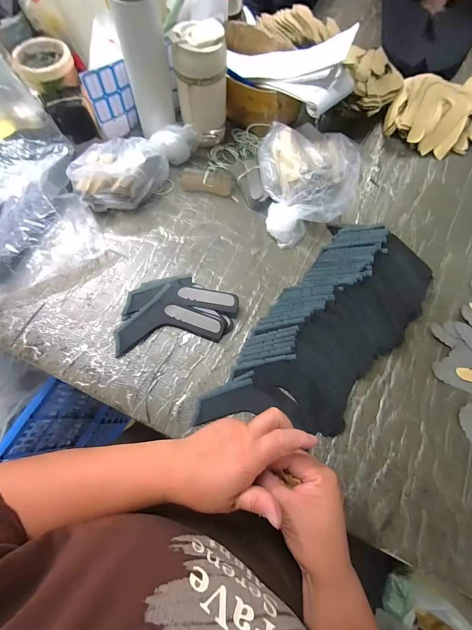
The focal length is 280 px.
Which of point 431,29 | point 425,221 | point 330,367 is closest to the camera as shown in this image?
point 330,367

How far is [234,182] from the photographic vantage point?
1.623 ft

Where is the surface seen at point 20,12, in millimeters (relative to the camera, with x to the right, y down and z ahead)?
(-370, -520, 497)

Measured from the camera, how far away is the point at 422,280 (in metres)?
0.431

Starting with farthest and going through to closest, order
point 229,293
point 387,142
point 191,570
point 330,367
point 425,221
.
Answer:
point 387,142, point 425,221, point 229,293, point 330,367, point 191,570

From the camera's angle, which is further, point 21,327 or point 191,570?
point 21,327

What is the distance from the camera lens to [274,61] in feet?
1.694

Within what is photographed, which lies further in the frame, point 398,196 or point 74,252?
point 398,196

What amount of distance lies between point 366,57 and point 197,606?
78.5 cm

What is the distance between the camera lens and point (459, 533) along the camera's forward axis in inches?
12.97

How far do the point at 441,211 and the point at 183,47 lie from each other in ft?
1.589

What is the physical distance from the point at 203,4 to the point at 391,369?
0.657 metres

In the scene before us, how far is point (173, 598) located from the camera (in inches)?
7.78

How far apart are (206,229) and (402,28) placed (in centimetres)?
66.9

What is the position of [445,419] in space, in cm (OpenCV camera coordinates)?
(28.0, 14.0, 37.5)

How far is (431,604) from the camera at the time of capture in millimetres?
384

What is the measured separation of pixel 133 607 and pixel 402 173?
67.7 cm

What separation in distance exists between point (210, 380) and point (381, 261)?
0.314 metres

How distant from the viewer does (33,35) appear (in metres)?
0.516

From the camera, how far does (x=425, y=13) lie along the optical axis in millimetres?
636

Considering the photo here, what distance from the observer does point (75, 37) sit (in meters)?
0.525

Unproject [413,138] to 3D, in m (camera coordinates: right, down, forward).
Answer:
(0.329, -0.326, 0.527)

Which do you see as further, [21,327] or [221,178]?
[221,178]
